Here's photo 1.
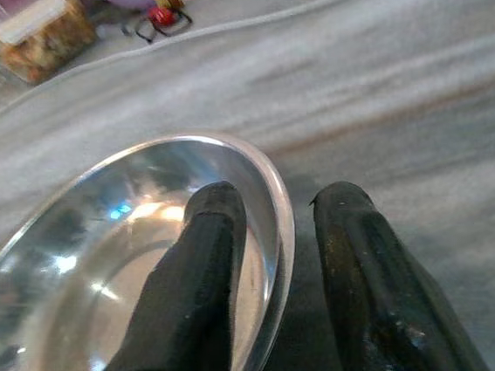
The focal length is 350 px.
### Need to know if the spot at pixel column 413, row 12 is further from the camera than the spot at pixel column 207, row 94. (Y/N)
N.

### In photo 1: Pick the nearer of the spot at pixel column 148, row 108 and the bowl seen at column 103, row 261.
bowl seen at column 103, row 261

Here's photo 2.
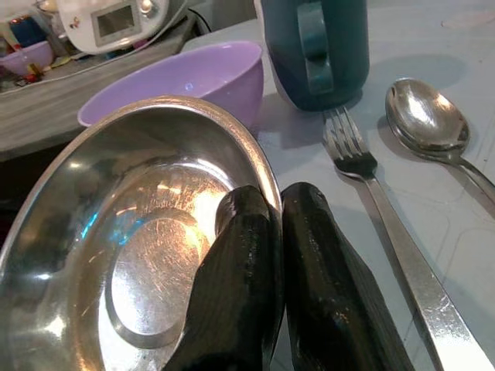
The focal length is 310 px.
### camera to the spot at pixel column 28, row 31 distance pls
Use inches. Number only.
37.0

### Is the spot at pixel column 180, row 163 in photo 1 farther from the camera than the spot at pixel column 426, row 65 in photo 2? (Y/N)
N.

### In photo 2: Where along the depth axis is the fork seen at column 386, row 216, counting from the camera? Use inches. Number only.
5.7

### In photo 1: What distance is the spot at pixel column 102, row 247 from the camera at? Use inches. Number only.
7.1

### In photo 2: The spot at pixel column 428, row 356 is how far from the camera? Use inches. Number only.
4.0

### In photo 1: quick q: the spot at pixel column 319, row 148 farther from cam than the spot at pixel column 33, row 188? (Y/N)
N.

